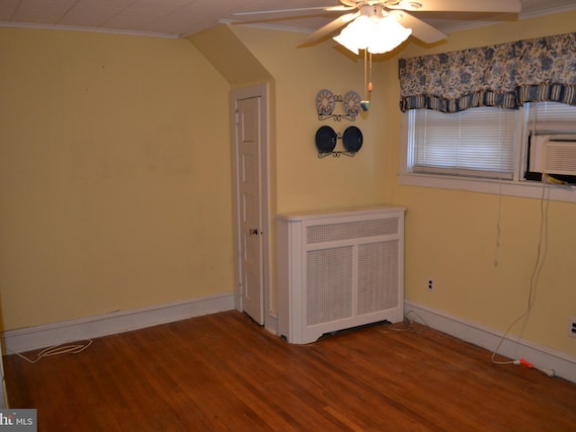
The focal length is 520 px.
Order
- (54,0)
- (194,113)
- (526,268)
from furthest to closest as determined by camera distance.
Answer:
(194,113), (526,268), (54,0)

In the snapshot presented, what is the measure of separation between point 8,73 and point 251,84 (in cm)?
176

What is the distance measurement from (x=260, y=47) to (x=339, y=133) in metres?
0.96

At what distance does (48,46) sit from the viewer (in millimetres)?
3794

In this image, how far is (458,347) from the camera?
395 centimetres

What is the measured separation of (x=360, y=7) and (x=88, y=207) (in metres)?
2.72

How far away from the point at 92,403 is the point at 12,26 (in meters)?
2.60

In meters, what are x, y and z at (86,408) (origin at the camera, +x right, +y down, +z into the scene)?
(-1.22, 1.16, 3.17)

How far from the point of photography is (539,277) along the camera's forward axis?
3541 mm

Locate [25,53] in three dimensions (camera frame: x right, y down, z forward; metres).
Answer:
(-1.86, -1.16, 3.73)

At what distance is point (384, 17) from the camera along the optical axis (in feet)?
7.64

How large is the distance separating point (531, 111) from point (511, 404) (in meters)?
1.90

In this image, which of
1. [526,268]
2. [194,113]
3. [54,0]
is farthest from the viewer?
[194,113]

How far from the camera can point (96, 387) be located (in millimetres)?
3408

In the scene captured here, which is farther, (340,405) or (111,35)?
(111,35)

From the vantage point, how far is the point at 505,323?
3781 millimetres

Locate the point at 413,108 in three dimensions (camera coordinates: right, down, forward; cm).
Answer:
(102, -88, 426)

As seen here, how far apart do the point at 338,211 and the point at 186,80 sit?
1.67 m

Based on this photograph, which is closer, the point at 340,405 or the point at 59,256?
the point at 340,405

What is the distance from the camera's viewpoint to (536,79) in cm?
339

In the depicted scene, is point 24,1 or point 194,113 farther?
point 194,113

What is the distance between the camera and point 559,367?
3.46 meters

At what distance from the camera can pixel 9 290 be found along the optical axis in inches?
152
